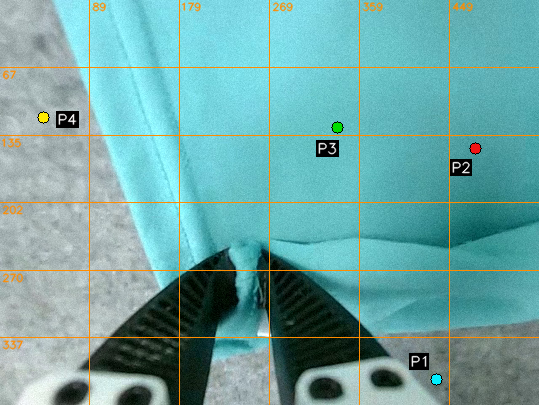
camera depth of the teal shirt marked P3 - 117 millimeters
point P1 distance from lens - 154 millimeters
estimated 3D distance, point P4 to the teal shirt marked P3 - 89 millimeters
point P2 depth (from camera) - 120 millimeters
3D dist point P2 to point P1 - 94 millimeters
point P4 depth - 115 millimeters
